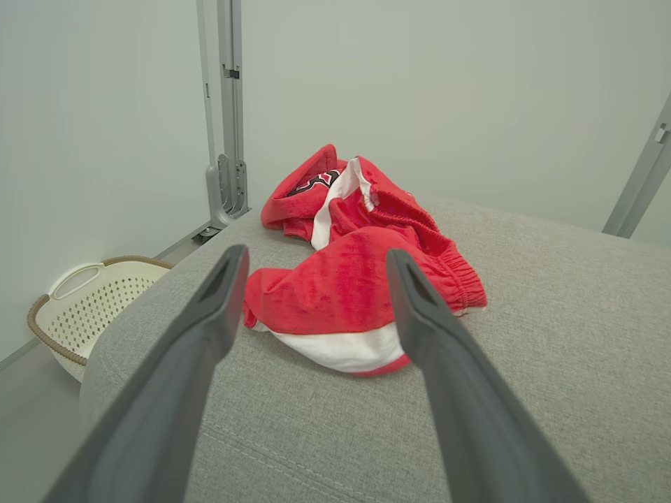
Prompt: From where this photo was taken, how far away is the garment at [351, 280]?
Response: About 254 mm.

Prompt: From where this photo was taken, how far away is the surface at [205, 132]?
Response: About 836 mm.

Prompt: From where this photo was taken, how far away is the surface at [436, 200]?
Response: About 535 mm.

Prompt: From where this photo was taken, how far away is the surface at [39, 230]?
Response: About 507 mm.

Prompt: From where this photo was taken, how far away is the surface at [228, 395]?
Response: About 243 mm.

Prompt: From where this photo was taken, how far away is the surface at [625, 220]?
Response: About 753 mm.

